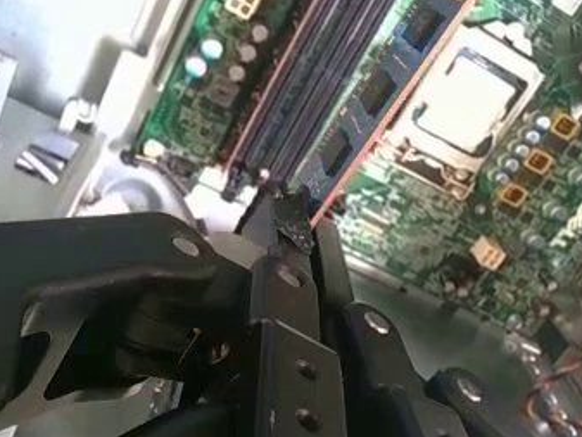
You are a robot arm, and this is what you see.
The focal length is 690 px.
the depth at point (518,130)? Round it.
Somewhere near 12in.
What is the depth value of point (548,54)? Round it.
Roughly 12in from the viewpoint.
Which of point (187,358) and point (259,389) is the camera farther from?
I'd go with point (187,358).
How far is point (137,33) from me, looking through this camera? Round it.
That's 12in.
